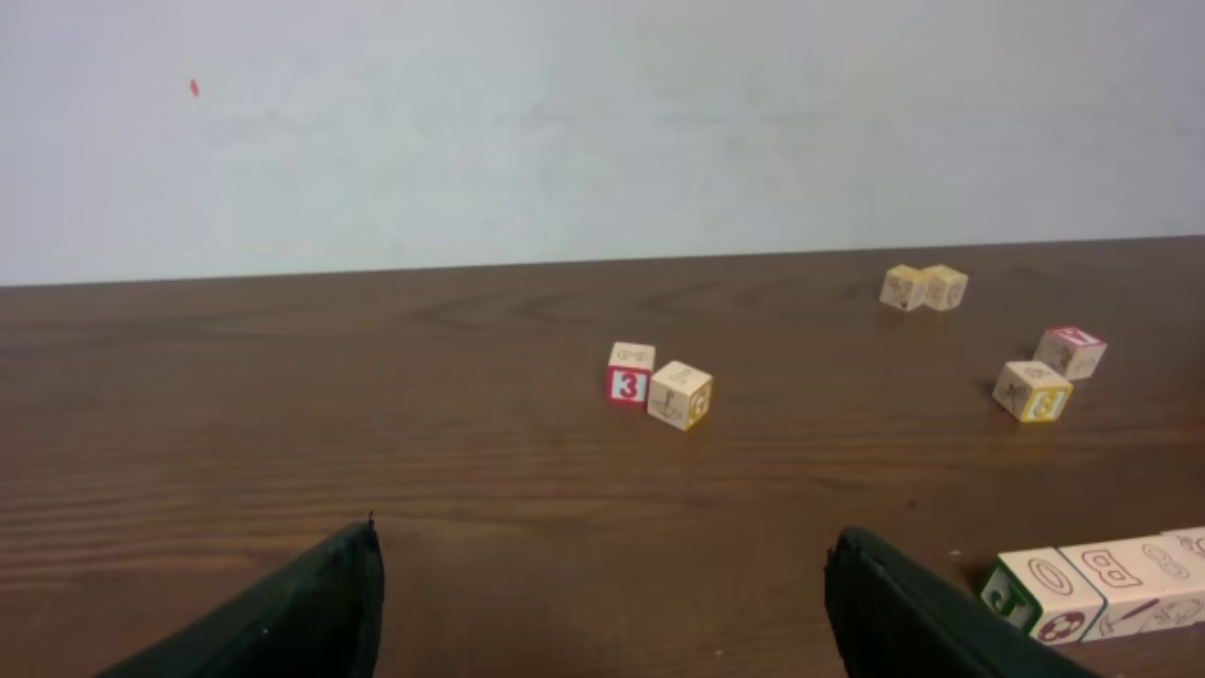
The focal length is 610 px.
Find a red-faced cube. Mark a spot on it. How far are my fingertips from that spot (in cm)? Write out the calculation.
Where the fingertips would meet: at (601, 556), depth ≈ 9.5 cm
Red-faced cube: at (633, 358), depth ≈ 41.0 cm
Forward = object depth - fingertip depth = 41.0 - 9.5 = 31.5 cm
Right of the fingertips ≈ 1.8 cm
Down from the fingertips ≈ -2.1 cm
Straight-line distance = sqrt(forward^2 + right^2 + down^2) = sqrt(31.5^2 + 1.8^2 + (-2.1)^2) = 31.6 cm
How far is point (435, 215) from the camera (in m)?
0.577
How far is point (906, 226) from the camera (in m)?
0.685
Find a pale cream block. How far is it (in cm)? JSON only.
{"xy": [1040, 594], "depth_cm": 25.9}
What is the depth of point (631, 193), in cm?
60.4
